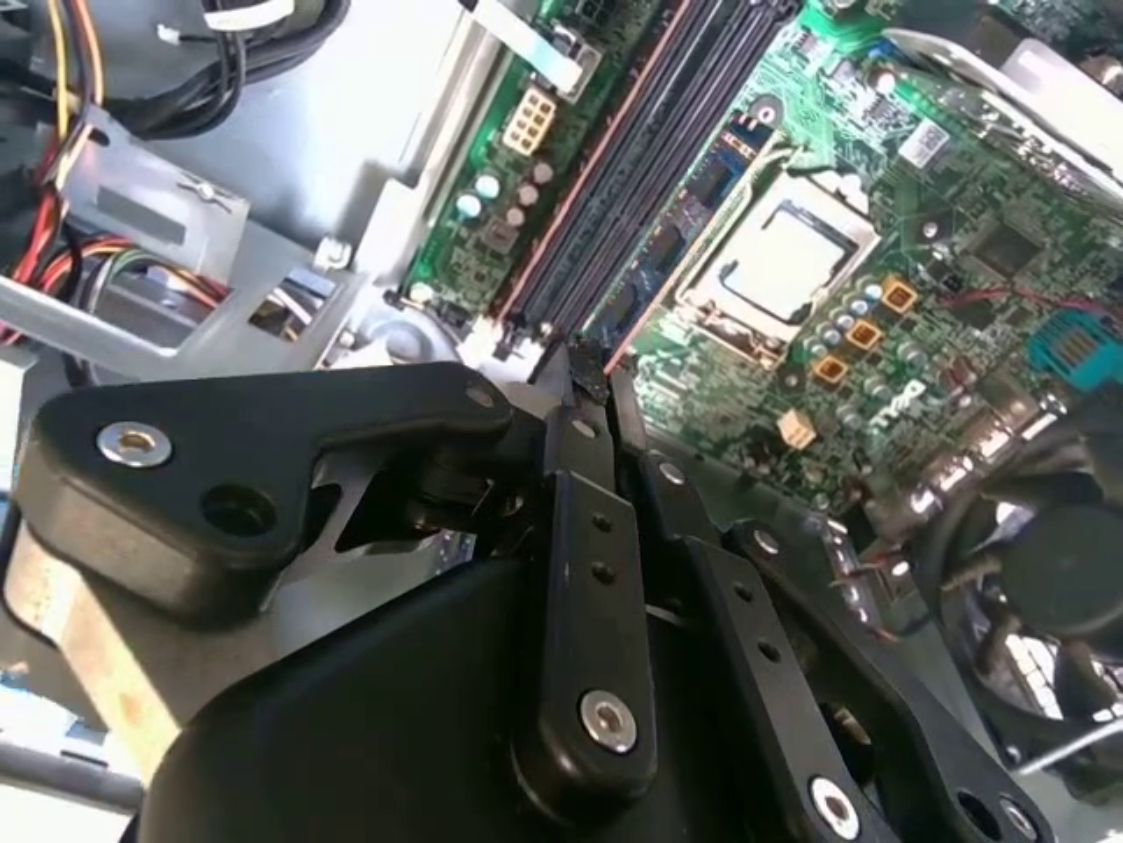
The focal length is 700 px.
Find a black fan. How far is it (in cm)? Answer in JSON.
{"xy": [1043, 578], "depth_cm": 21.6}
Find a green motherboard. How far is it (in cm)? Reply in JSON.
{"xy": [906, 373], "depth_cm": 28.3}
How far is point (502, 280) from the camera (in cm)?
26.7
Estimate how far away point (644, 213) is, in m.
0.244
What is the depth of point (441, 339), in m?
0.293
